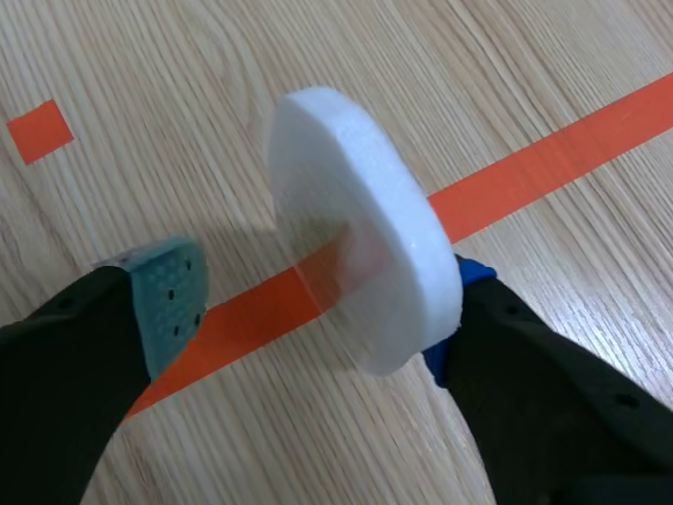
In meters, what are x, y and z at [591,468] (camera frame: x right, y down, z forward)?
(0.038, 0.032, 0.067)

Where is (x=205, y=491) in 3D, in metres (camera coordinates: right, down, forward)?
(-0.043, 0.078, 0.148)

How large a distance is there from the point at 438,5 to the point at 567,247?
0.113 m

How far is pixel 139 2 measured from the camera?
18.6 cm

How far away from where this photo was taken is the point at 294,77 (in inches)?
7.07

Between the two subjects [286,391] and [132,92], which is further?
[132,92]

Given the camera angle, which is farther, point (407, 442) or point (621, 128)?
point (621, 128)

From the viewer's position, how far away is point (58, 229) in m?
0.166

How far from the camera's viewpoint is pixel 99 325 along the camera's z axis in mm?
97

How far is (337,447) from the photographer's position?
15.2cm

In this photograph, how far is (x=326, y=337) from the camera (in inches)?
6.28

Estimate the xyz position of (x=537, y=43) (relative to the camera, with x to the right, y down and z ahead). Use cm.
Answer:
(8.4, -8.7, 18.4)

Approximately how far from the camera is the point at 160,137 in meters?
0.174

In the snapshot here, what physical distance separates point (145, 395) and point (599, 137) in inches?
7.65

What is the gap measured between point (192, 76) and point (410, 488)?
172mm

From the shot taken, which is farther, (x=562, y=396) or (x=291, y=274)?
(x=291, y=274)

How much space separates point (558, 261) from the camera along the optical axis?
166 millimetres

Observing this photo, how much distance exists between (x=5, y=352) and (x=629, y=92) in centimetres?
22.0

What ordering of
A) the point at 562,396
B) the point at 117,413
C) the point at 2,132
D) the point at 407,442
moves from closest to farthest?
1. the point at 562,396
2. the point at 117,413
3. the point at 407,442
4. the point at 2,132

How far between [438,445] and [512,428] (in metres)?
0.072

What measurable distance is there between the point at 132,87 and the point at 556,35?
17.5 centimetres

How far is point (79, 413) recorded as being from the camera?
0.093m

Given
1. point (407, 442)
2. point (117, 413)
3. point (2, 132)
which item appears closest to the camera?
point (117, 413)
